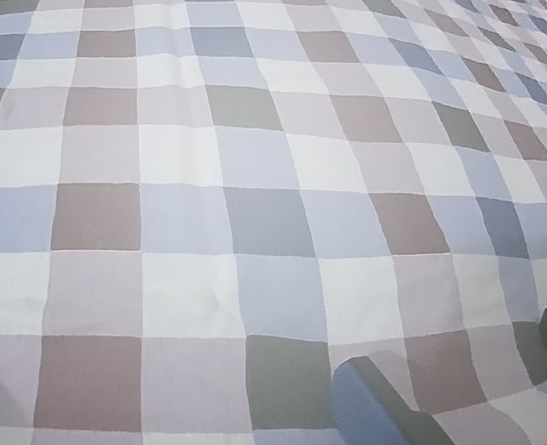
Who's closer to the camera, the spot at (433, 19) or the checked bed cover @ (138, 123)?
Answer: the checked bed cover @ (138, 123)
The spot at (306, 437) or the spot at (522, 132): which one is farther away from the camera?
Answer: the spot at (522, 132)
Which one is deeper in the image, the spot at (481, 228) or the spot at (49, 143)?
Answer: the spot at (481, 228)
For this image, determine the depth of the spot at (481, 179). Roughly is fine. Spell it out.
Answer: one hundred eighty-seven millimetres
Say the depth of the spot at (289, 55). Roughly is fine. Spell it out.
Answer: two hundred three millimetres
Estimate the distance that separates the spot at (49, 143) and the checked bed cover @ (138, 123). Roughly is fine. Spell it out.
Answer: thirty-one millimetres
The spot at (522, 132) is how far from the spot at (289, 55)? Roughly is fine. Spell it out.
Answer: one hundred twenty-seven millimetres
